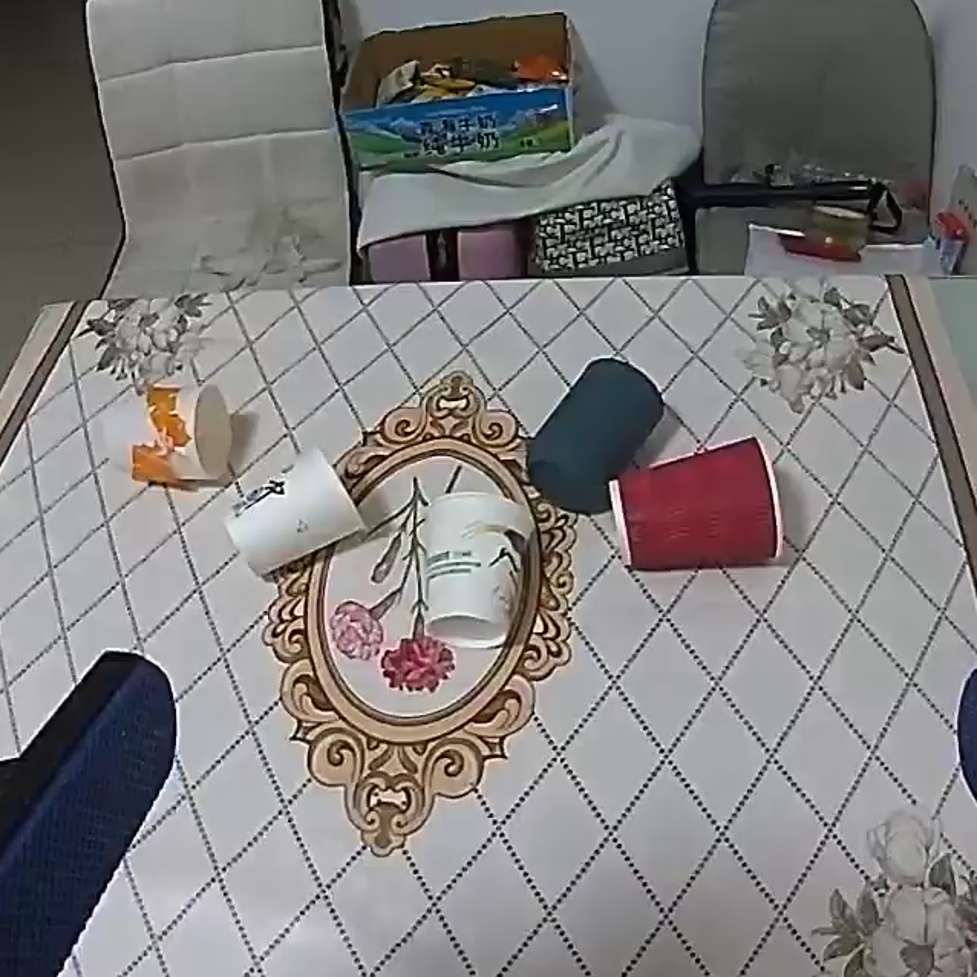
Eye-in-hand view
Question: Is the width of the red cup @ (688, 513) too great for fingers that open to 13 cm?
Answer: No.

Question: Is it left or right that the white paper cup @ (296, 513) needs to move in order to be horizontally centred in the image?
Answer: right

Question: Left or right: which way does the red cup @ (688, 513) travel to reach the white paper cup @ (296, 513) in this shot?
Answer: left

